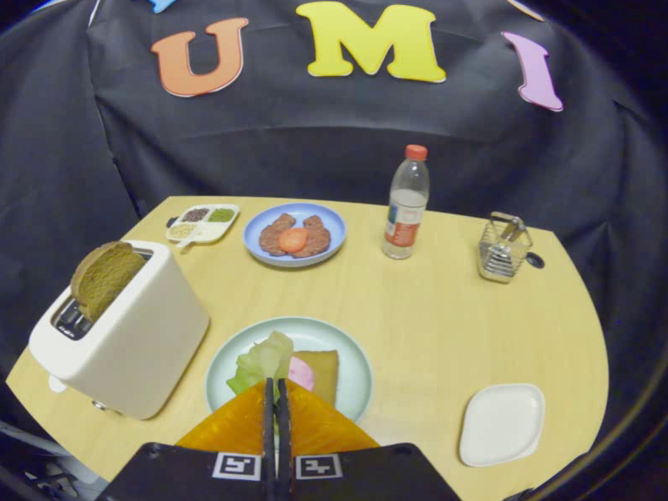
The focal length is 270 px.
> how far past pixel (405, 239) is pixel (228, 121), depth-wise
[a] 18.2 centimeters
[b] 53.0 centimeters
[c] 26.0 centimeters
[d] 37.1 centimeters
[a]
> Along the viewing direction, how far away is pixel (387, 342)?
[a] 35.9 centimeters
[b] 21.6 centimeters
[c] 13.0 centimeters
[a]
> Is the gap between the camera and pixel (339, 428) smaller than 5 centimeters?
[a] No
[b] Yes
[a]
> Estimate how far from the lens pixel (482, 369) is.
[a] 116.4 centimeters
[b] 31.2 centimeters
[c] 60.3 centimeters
[b]
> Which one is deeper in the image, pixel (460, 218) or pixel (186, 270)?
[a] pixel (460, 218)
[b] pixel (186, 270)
[a]
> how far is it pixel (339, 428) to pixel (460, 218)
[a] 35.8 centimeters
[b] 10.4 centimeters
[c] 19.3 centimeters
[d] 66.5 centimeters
[d]
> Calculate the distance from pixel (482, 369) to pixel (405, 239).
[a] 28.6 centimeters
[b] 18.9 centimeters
[a]
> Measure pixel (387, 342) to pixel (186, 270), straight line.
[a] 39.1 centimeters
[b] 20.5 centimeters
[a]
